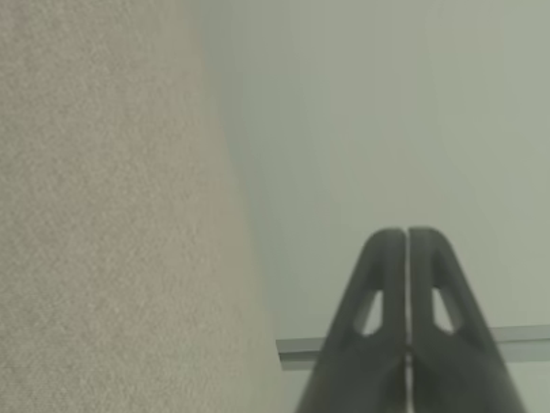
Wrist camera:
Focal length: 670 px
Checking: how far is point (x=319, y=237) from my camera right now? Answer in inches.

33 inches

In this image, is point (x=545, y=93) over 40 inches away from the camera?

no

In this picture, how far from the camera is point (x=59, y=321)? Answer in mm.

246 millimetres

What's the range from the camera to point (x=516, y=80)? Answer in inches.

27 inches

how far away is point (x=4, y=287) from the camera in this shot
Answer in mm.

222 millimetres

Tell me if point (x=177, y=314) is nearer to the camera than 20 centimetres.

no

